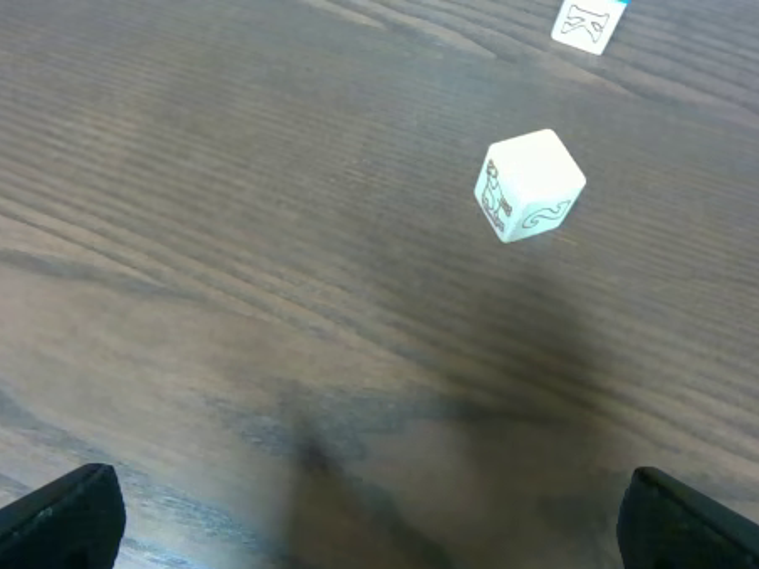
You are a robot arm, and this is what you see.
| distance from fingertips to the white block @ 531,187 | 5.9 inches |
